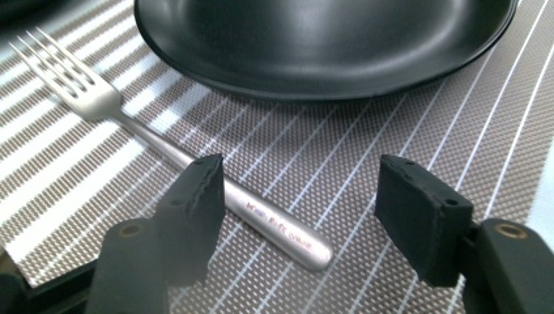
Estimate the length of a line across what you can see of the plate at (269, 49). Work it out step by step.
Actual size ≈ 14.7 cm
Edge pixels: (153, 50), (485, 50)
Size in the image = 485 − 153 = 332 px
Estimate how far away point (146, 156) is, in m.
0.14
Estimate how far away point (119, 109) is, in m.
0.15
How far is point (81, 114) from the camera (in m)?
0.15
